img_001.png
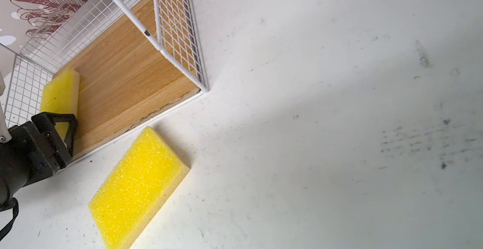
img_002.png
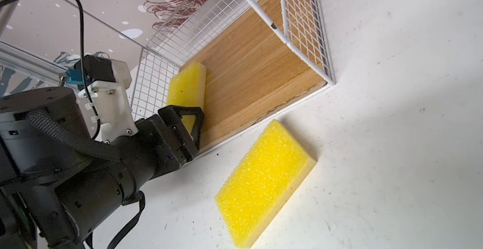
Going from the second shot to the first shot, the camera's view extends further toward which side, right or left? right
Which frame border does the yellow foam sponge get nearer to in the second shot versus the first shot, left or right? right
